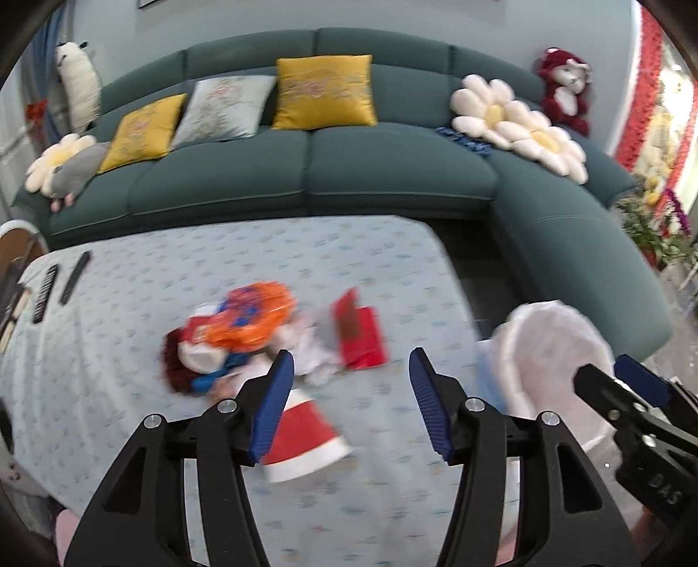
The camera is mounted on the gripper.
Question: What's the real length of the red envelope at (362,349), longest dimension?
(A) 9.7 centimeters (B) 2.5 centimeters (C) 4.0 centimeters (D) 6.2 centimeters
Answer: A

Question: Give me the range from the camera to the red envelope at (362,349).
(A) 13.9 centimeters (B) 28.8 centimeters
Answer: B

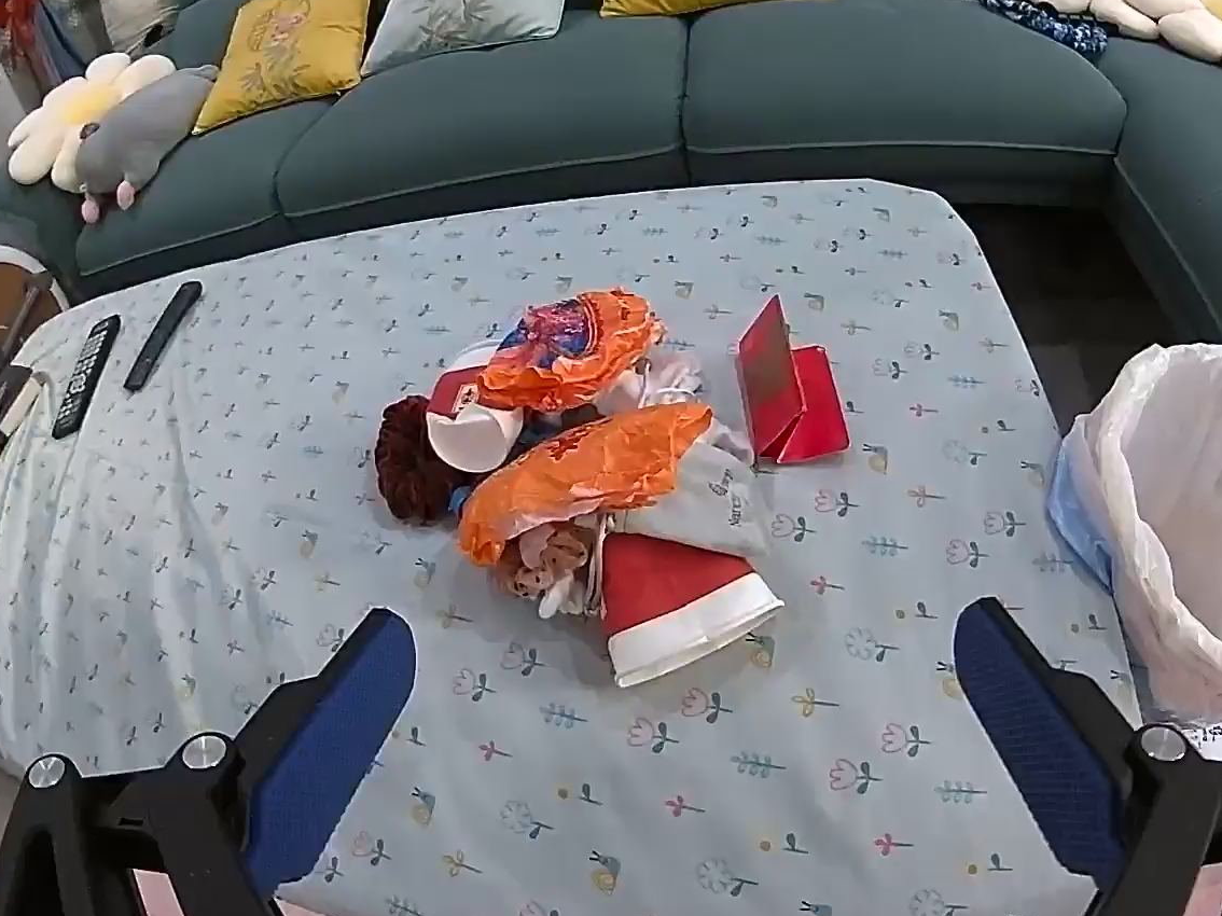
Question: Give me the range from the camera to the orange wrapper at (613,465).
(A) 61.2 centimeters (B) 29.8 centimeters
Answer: B

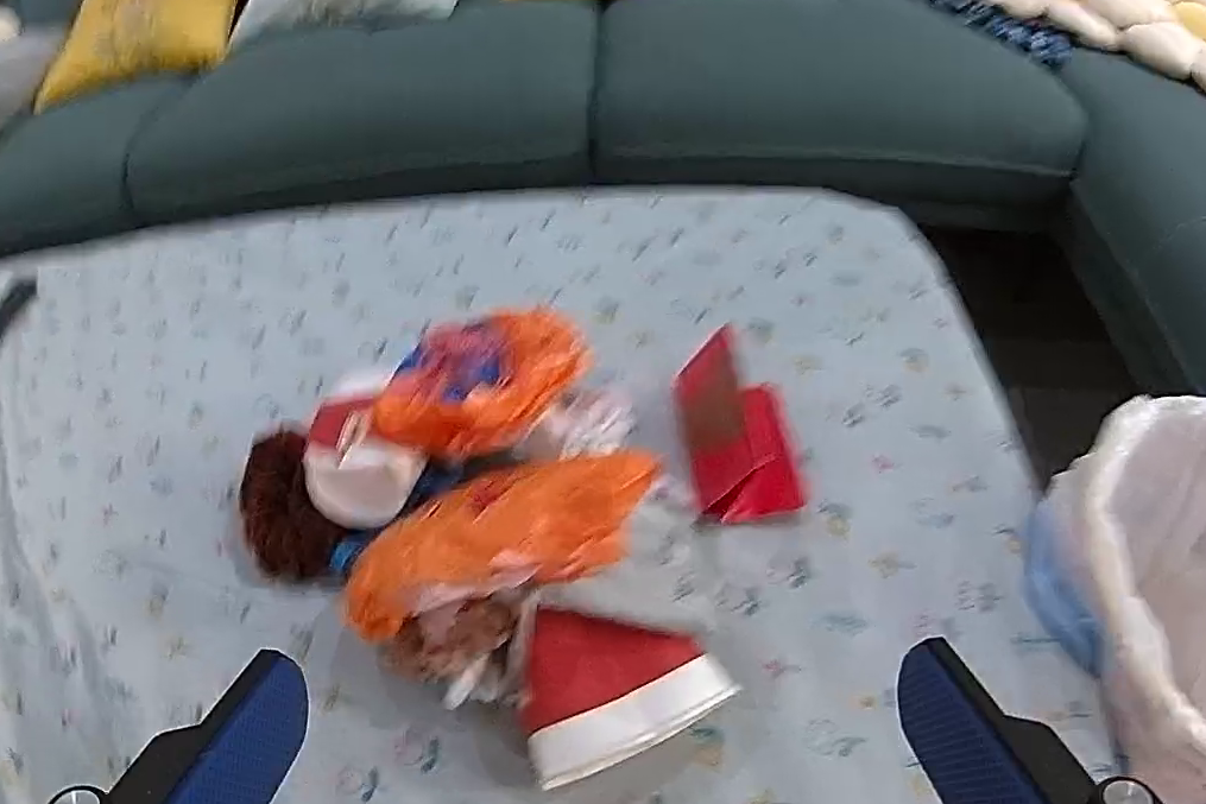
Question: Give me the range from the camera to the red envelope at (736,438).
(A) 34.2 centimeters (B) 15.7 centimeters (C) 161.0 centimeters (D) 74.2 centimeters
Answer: A

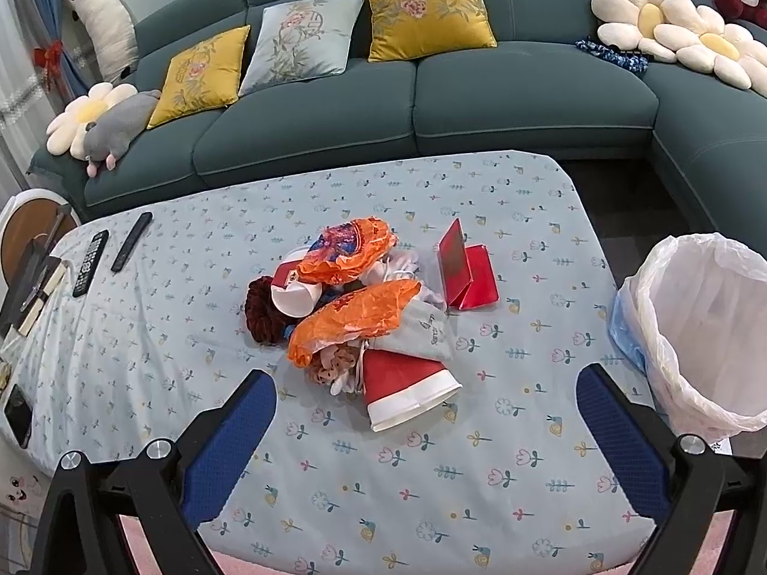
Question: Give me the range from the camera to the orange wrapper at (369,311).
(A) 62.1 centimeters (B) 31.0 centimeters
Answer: B

